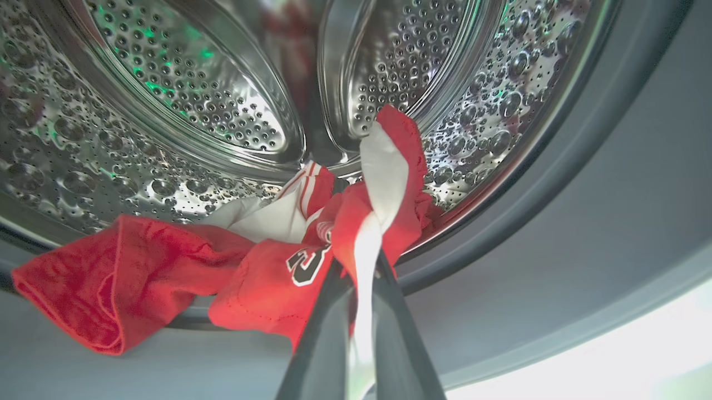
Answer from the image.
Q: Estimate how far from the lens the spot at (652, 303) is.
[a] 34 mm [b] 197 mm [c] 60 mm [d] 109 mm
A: d
